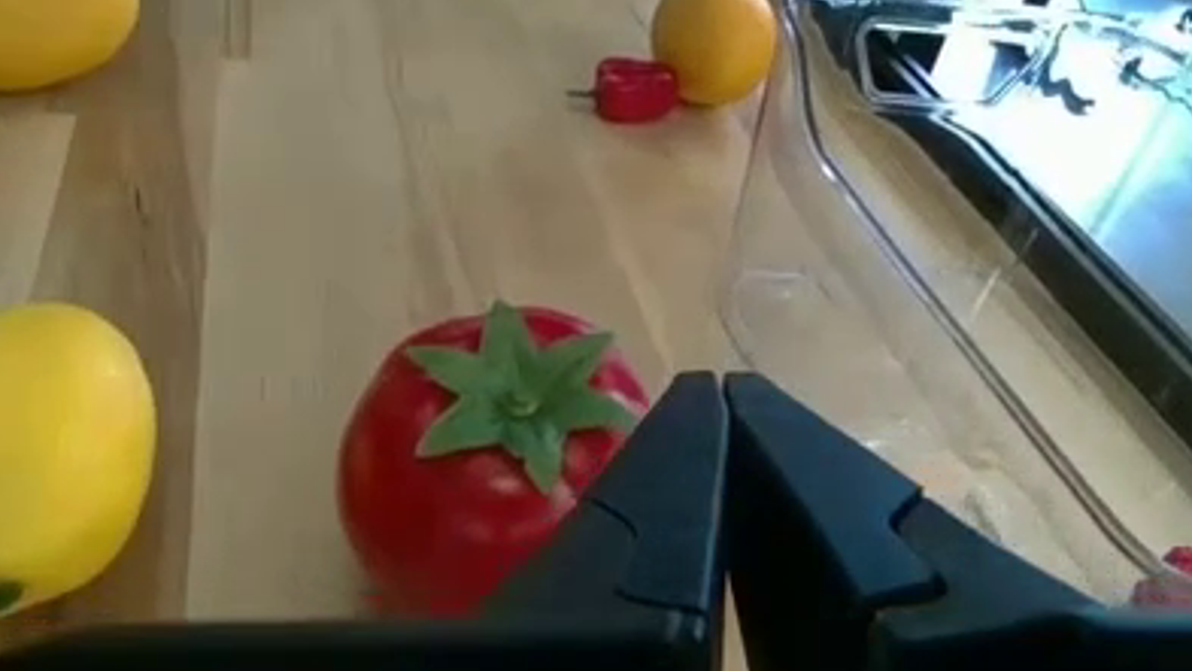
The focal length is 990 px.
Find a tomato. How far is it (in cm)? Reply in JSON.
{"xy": [498, 408], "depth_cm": 19.6}
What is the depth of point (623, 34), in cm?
50.7
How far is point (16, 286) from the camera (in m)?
0.27
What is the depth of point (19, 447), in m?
0.18
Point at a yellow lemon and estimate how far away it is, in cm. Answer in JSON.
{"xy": [7, 481], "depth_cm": 18.2}
